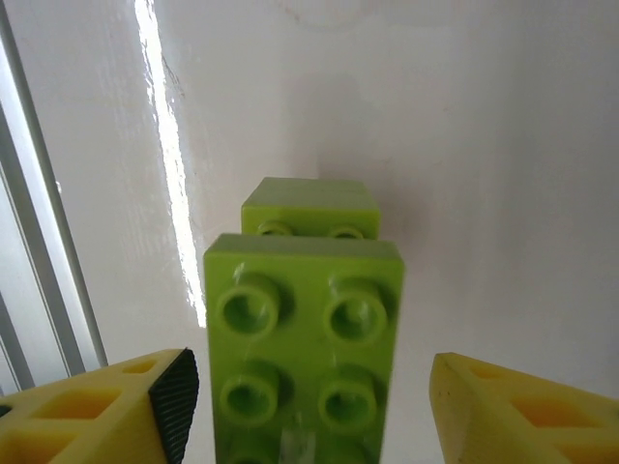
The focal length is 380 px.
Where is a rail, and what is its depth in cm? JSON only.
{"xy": [39, 280], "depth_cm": 18.0}
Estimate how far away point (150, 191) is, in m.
0.164
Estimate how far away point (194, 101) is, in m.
0.152
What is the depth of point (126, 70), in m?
0.149
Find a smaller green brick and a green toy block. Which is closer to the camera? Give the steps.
Smaller green brick: at (309, 205), depth ≈ 8.7 cm
Green toy block: at (305, 330), depth ≈ 6.1 cm
Compare the depths: 6.1 < 8.7
Closer to the camera: green toy block
